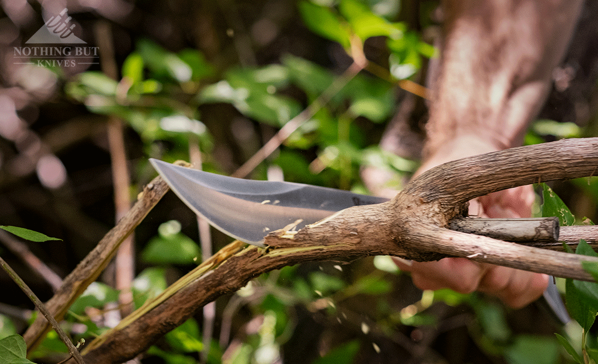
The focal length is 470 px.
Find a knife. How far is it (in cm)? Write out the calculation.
Location: (272, 206)
Opposite edges: (149, 161), (553, 283)
Size in the image = √((553 − 149)² + (283 − 161)²) = 422 px
Real size ≈ 30.3 cm
Distance from the camera = focal length × real size ÷ size in the image = 470 × 30.3 ÷ 422 = 33.7 cm
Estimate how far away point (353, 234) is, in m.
0.297
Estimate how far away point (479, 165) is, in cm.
27.8
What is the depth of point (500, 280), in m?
0.429
